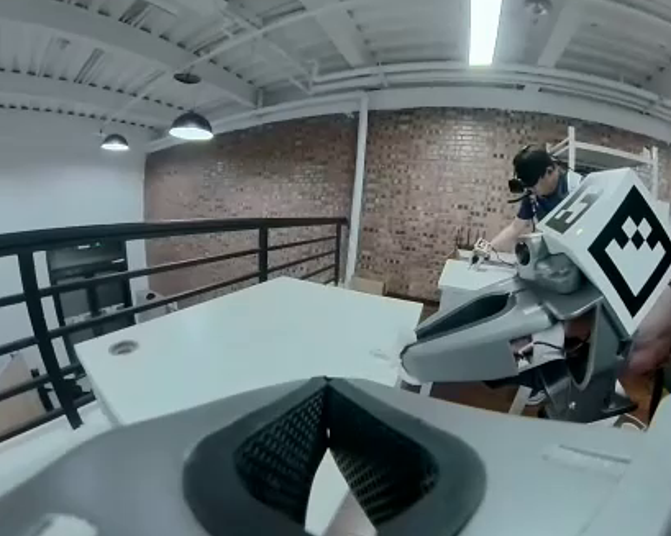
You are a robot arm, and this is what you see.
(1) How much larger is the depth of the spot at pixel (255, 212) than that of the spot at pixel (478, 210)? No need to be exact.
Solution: approx. 1.2 m
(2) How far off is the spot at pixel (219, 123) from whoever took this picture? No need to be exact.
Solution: approx. 3.7 m
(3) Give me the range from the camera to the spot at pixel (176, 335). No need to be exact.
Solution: approx. 0.5 m
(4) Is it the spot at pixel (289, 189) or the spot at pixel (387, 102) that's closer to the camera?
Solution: the spot at pixel (387, 102)
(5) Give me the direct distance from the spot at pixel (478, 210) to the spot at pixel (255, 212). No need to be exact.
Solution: approx. 3.2 m
